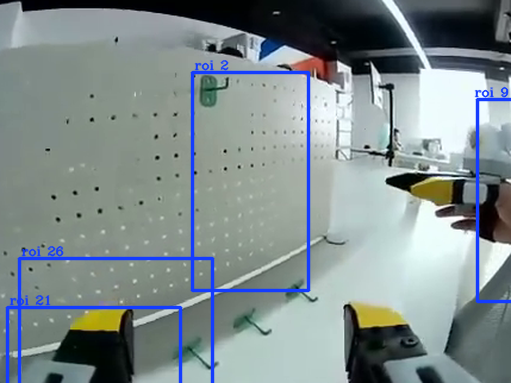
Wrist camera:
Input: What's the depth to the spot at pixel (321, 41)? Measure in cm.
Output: The z-distance from the camera to the spot at pixel (321, 41) is 372.8 cm.
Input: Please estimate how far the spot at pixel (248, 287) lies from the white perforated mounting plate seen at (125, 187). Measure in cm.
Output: Straight-line distance, the spot at pixel (248, 287) to the white perforated mounting plate seen at (125, 187): 26.3 cm.
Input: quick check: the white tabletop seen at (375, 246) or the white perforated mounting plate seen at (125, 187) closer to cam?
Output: Checking the white tabletop seen at (375, 246) against the white perforated mounting plate seen at (125, 187), the one with less depth is the white perforated mounting plate.
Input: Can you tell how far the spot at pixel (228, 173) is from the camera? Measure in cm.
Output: The depth at the spot at pixel (228, 173) is 36.1 cm.
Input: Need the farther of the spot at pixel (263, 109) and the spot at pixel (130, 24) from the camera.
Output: Depth comparison of the spot at pixel (263, 109) and the spot at pixel (130, 24): the farther is the spot at pixel (130, 24).
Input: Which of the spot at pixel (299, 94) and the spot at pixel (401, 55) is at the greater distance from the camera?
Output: Comparing how far the spot at pixel (299, 94) and the spot at pixel (401, 55) are from the camera, the farther is the spot at pixel (401, 55).
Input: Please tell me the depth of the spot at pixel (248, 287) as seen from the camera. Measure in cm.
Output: From the lens, the spot at pixel (248, 287) is about 40.8 cm away.
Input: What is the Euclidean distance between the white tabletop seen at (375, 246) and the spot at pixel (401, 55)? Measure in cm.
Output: Measured in 3D, the distance from the white tabletop seen at (375, 246) to the spot at pixel (401, 55) is 539.7 cm.
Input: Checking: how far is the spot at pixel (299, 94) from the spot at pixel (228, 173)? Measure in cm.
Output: Going straight from the spot at pixel (299, 94) to the spot at pixel (228, 173) covers 21.4 cm.
